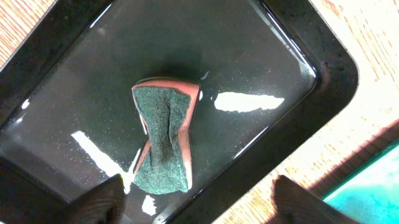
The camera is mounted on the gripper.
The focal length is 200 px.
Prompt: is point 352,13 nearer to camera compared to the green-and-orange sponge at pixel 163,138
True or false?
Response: False.

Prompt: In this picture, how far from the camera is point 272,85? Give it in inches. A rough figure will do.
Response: 7 in.

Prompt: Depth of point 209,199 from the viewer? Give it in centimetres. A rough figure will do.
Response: 19 cm.

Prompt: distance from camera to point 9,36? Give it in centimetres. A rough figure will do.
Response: 16 cm.

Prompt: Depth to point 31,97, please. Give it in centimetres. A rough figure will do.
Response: 17 cm.

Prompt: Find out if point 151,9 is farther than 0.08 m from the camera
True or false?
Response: True.

